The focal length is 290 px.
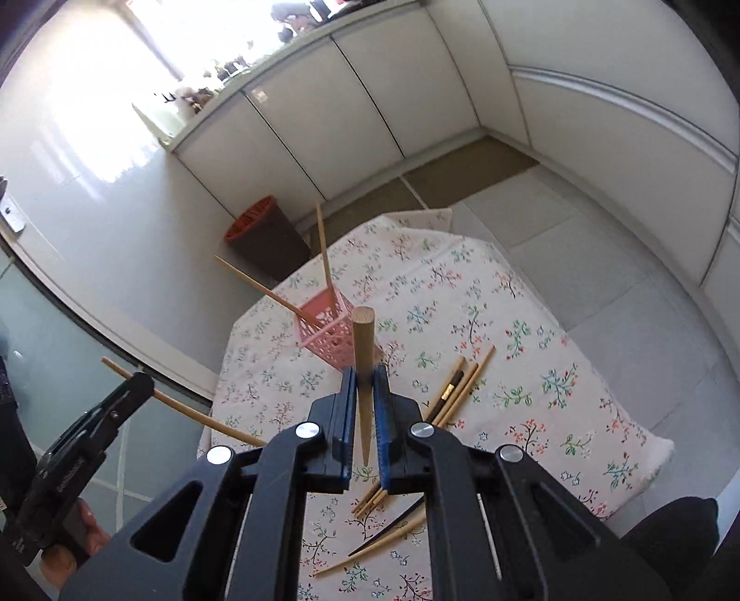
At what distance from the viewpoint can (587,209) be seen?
0.636 m

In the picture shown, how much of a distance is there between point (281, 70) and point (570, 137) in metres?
1.016

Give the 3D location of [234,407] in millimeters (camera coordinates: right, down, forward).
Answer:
(-262, 203, 503)

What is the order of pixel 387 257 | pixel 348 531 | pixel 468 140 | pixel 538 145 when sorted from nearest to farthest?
1. pixel 348 531
2. pixel 387 257
3. pixel 538 145
4. pixel 468 140

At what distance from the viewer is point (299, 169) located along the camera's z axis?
1110 mm

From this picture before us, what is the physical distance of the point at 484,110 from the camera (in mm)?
913

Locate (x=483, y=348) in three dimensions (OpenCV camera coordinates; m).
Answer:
(0.149, 0.054, 0.335)

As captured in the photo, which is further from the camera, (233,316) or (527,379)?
(233,316)

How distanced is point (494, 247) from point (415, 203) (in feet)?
2.161

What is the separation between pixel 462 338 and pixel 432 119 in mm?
1089

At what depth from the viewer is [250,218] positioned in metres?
1.150

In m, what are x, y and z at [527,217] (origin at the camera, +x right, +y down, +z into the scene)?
(0.496, -0.270, 0.742)

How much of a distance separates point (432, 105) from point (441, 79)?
134 mm

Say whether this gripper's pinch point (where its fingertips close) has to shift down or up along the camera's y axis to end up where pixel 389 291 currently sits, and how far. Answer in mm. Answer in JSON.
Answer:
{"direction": "up", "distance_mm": 61}

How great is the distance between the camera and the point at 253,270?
1.189 meters

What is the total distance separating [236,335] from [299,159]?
0.820 m

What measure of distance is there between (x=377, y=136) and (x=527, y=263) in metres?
0.817

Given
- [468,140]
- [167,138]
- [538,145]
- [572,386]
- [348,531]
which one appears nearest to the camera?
[572,386]

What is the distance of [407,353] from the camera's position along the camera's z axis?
388 millimetres

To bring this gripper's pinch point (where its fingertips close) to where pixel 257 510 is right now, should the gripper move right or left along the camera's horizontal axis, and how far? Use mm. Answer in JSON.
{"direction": "left", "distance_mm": 25}

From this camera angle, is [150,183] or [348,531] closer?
[348,531]

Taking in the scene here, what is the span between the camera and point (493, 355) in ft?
1.059

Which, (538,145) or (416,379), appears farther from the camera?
(538,145)

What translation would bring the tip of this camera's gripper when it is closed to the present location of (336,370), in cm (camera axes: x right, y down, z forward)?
(-4.6, 6.4, 30.5)

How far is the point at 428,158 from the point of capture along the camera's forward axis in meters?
1.172

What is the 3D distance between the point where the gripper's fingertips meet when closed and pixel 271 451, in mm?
65

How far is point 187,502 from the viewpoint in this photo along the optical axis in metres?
0.049
